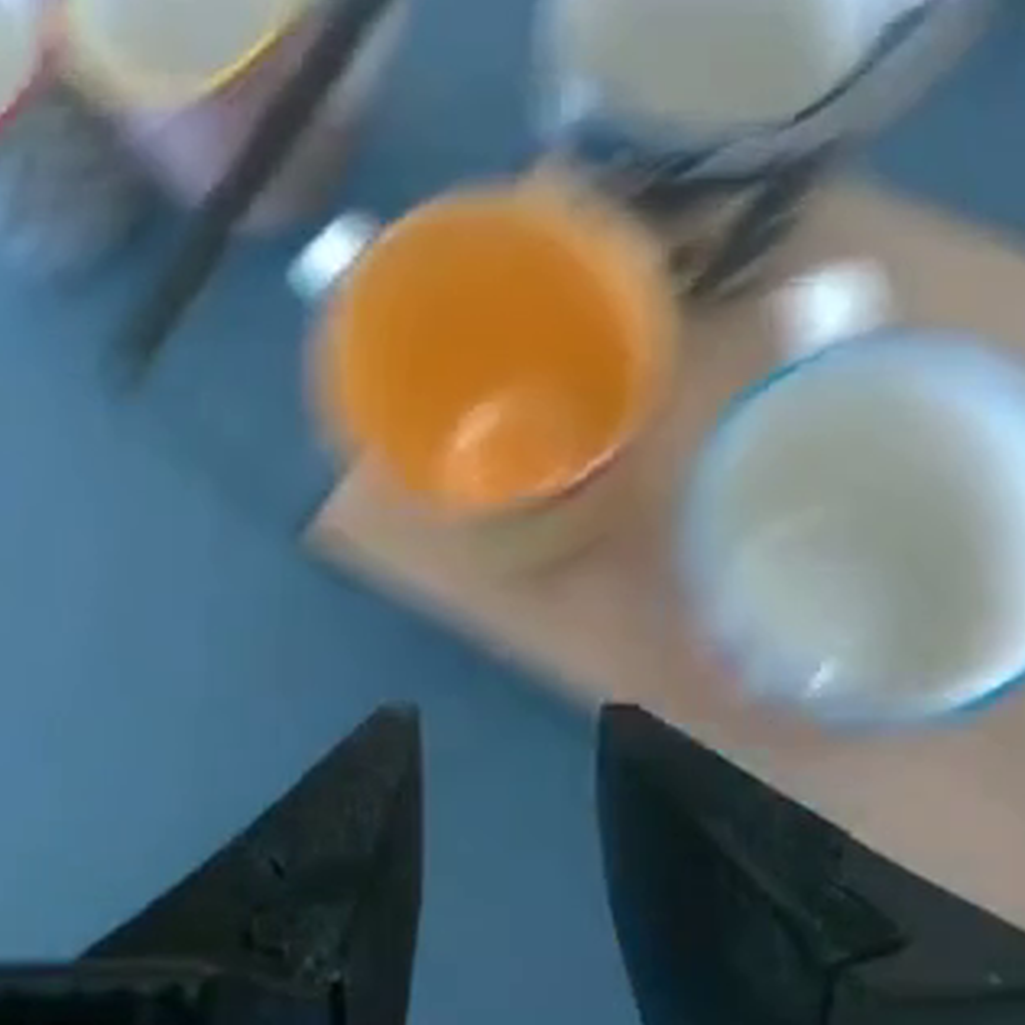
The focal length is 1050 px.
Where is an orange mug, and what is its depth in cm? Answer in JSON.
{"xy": [488, 335], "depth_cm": 26.7}
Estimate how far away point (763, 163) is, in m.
0.260
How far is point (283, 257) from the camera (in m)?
0.440
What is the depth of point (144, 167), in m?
0.431
